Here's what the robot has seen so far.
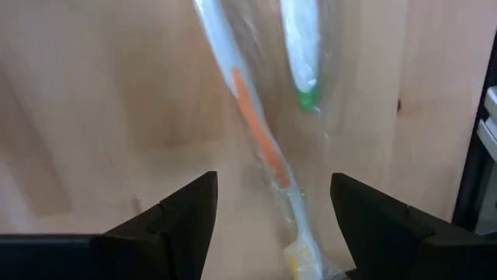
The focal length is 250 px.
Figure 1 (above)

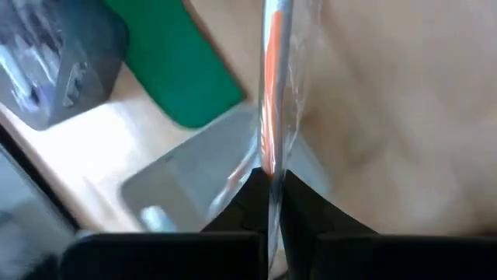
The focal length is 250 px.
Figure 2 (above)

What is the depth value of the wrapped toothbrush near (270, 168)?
Approximately 10.1 cm

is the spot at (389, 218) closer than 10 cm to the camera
No

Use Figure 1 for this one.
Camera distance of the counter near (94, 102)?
Approximately 10.2 cm

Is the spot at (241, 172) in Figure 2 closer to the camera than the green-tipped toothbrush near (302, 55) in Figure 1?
No

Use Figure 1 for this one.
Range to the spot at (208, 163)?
Approximately 12.1 cm

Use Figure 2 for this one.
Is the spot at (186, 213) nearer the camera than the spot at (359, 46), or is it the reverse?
The spot at (359, 46)

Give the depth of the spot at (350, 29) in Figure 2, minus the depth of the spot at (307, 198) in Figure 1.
7.5 cm

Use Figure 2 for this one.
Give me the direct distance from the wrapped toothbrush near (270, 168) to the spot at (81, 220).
Approximately 48.3 cm

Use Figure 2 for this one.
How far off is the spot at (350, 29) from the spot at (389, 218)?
Approximately 19.3 cm

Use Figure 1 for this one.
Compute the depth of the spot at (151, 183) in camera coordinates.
Approximately 11.9 cm

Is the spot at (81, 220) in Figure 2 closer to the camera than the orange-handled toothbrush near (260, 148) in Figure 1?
No

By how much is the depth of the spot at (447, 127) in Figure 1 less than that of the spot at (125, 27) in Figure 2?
13.6 cm

